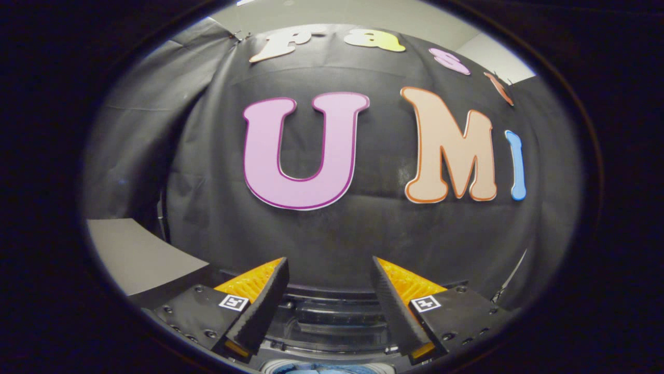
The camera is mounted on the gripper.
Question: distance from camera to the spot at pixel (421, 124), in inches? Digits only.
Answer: 11.6

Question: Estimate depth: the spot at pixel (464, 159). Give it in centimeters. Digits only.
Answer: 30.4

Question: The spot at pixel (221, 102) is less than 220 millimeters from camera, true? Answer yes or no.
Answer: no

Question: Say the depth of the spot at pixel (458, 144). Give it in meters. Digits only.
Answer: 0.300

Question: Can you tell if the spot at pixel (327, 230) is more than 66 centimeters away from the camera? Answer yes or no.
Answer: no

